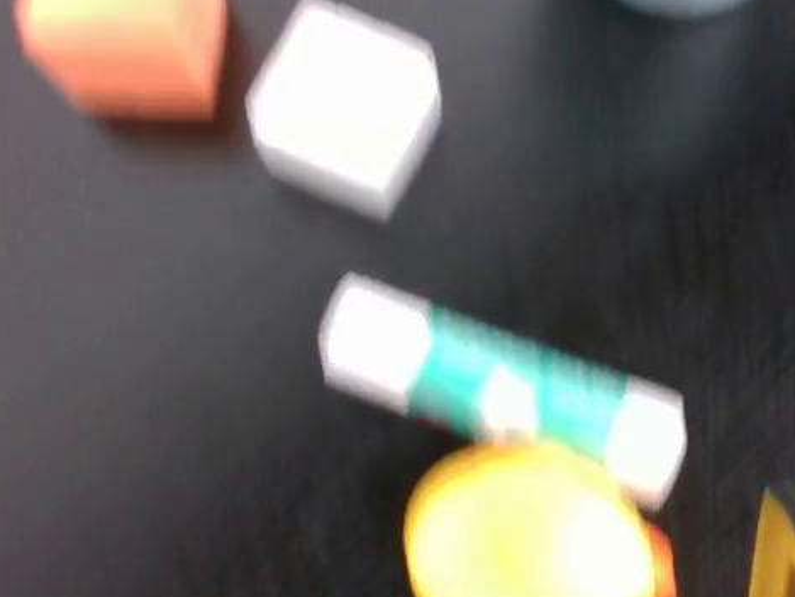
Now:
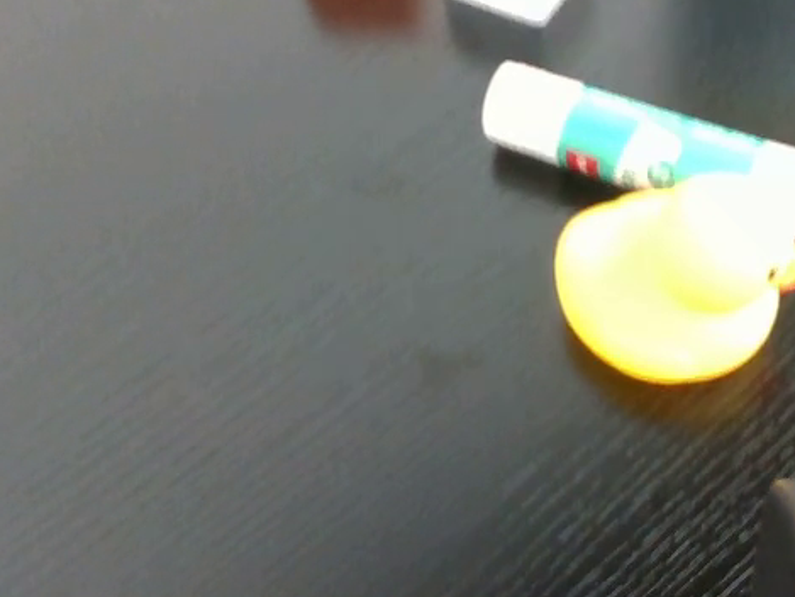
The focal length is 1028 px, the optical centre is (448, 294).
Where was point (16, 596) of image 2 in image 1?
out of view
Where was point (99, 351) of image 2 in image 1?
out of view
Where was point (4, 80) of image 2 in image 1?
out of view
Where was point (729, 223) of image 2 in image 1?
[593, 577]
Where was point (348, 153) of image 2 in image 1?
[169, 363]
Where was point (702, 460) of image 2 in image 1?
out of view
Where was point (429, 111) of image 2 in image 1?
[259, 302]
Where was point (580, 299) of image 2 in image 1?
out of view
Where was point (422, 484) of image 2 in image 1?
out of view
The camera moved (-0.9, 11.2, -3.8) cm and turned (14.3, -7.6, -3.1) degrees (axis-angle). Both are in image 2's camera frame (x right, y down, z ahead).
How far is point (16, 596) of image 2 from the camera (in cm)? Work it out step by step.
Same point in image 1: out of view, so can't triangulate
Estimated depth ≈ 22.2 cm
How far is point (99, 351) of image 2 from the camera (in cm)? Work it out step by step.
Same point in image 1: out of view, so can't triangulate
Estimated depth ≈ 25.2 cm
